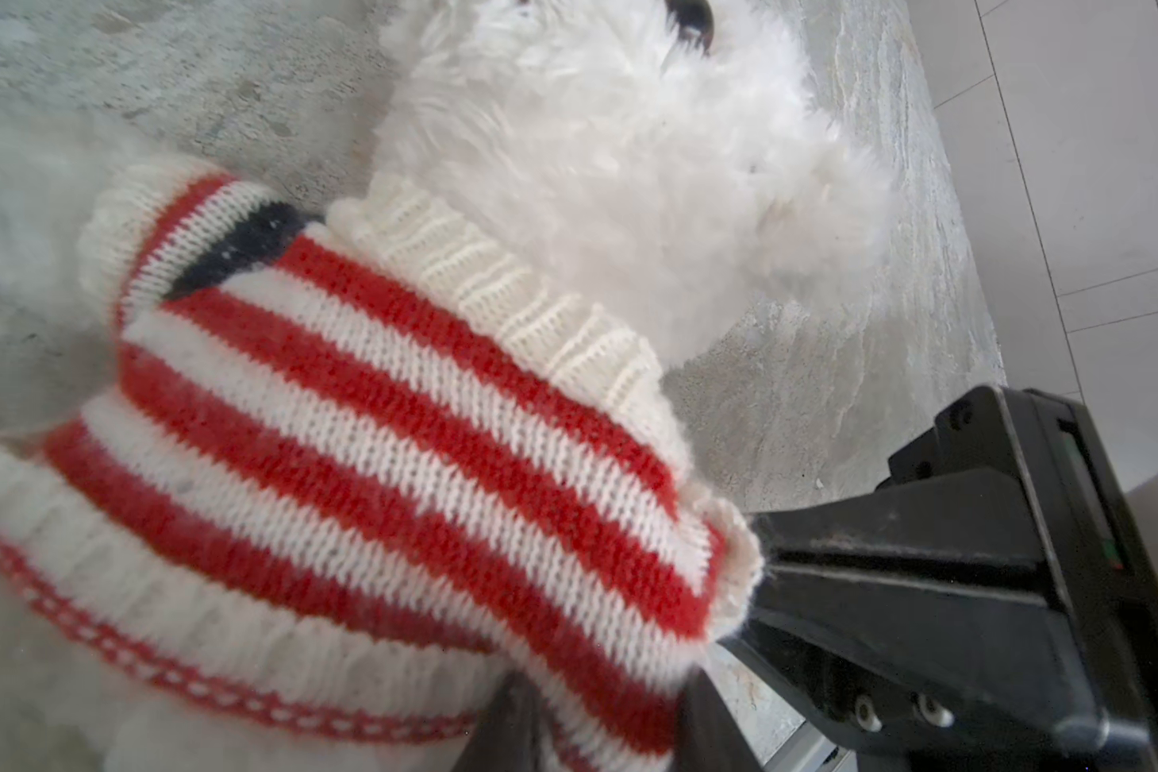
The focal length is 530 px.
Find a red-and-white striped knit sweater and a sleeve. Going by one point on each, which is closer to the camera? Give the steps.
Red-and-white striped knit sweater: at (372, 497), depth ≈ 8.6 cm
Sleeve: at (182, 226), depth ≈ 10.6 cm
Compare the depths: 8.6 < 10.6
Closer to the camera: red-and-white striped knit sweater
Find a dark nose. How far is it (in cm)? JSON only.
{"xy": [690, 11], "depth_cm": 12.2}
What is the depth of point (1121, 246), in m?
0.535
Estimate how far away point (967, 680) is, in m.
0.092
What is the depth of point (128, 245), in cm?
10.6
